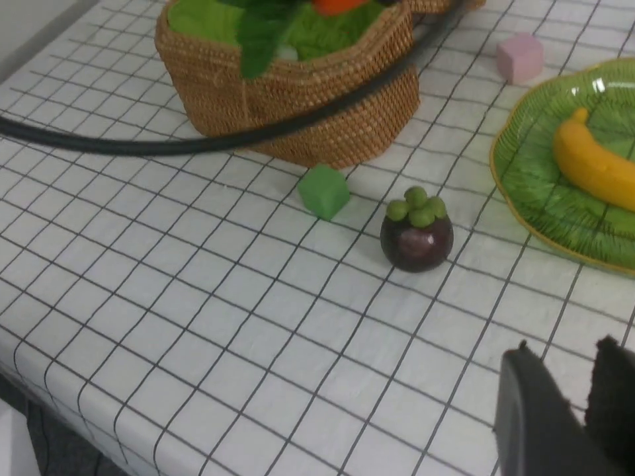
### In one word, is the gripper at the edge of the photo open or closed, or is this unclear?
Unclear.

### Can you tell how far the mangosteen at <417, 238> is from the camera? (Unit: centimeters) Number only.
49.7

### Please report the distance between the lens and the point at <73, 388>. (Unit: centimeters) Number only.
54.3

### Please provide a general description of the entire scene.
A table with a white, grid-patterned surface holds a woven basket with a green lining, a green plate bearing a banana, and a dark round fruit with a green top. A green block and a pink block also rest on the table. A dark cable crosses the upper part of the view, and dark gripper parts are visible at the lower right.

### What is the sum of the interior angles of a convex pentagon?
The interior angles of a convex pentagon sum to 540 degrees.

### Give me the depth of the point at <160, 398>. (Unit: centimeters) Number only.
51.2

### Report the depth value at the point at <534, 427>. (Unit: centimeters) Number only.
8.4

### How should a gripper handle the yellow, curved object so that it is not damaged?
It should be grasped gently around its middle and lifted without squeezing hard.

